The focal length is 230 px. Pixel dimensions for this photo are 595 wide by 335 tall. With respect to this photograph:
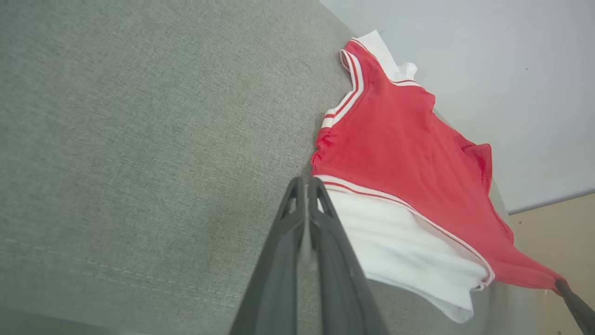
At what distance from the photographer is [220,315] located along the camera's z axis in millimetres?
146

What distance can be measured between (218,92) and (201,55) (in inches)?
1.36

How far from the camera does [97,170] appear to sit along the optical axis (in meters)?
0.124

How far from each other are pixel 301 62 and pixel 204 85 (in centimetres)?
11.8

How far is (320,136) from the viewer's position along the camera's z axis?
210 millimetres

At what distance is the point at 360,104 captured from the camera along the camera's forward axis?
0.264m

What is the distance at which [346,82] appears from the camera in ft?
0.919

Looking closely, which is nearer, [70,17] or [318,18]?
[70,17]

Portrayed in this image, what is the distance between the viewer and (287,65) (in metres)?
0.227

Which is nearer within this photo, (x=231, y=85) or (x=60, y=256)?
(x=60, y=256)

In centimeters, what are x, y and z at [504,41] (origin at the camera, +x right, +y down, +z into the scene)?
(53.5, -34.8, 55.2)

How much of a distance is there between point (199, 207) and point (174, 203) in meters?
0.016

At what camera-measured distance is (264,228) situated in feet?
0.549

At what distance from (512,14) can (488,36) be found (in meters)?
0.062

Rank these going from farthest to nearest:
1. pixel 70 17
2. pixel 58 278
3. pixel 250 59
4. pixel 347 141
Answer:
pixel 347 141
pixel 250 59
pixel 70 17
pixel 58 278

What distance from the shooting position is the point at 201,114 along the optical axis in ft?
0.534

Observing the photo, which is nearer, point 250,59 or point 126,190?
point 126,190

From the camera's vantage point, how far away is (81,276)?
0.112m

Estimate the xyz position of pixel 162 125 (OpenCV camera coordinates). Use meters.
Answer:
(-0.090, -0.033, 0.147)

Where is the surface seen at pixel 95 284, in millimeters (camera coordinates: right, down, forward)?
(-109, 59, 115)

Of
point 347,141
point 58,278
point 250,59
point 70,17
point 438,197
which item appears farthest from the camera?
point 438,197

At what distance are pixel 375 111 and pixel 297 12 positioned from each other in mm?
167

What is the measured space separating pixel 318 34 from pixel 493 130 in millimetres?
830
